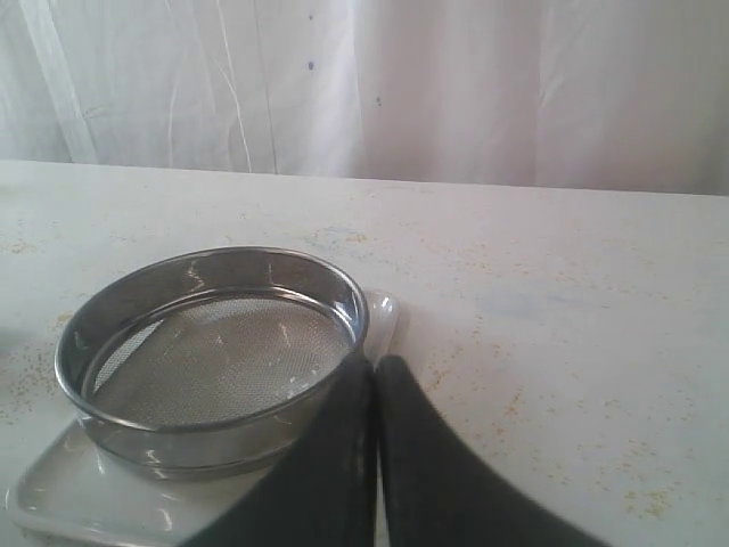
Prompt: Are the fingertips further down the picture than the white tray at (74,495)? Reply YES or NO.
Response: NO.

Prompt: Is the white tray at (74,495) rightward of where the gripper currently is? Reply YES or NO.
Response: NO.

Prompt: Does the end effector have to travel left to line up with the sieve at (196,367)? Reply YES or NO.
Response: YES.

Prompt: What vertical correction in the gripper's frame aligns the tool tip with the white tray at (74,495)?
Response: 0.175 m down.

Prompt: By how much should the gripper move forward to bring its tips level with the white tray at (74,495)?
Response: 0.160 m.

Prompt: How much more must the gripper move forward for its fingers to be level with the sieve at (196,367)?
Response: 0.266 m.

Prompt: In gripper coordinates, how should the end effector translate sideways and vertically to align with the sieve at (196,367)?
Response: 0.124 m left, 0.156 m down.

